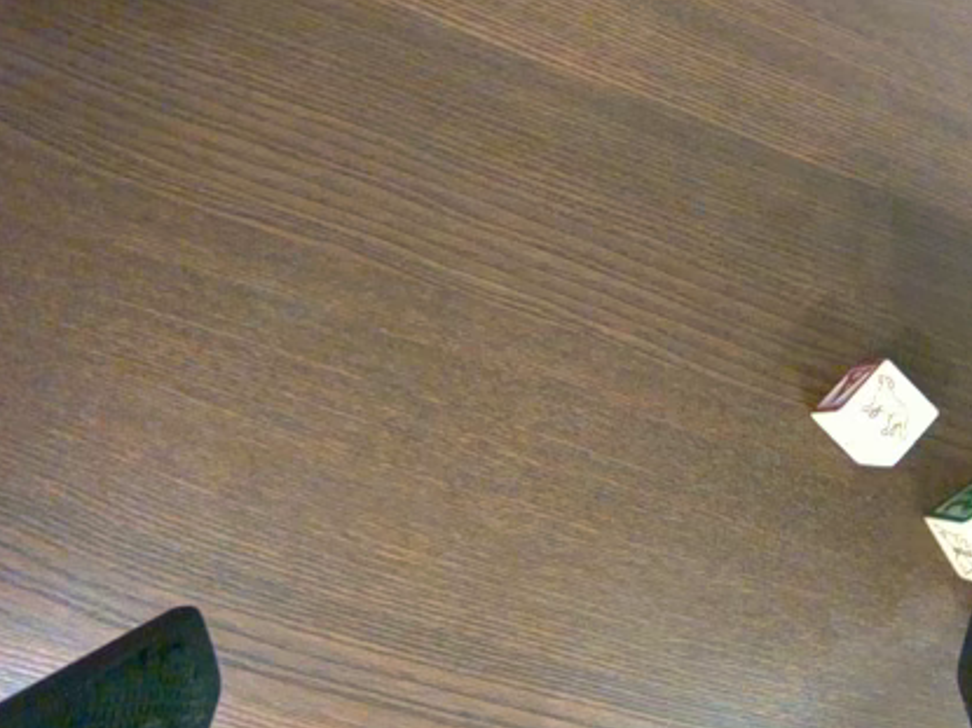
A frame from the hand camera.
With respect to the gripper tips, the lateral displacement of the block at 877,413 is 0.109 meters to the right.
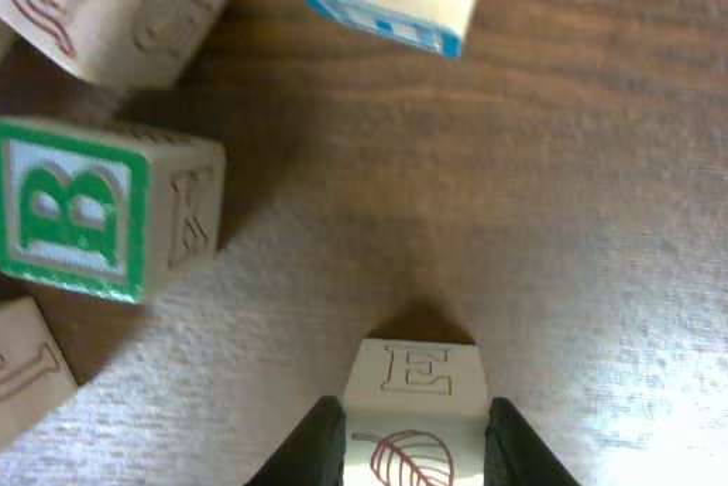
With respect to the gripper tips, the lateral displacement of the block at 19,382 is 0.098 meters to the left.
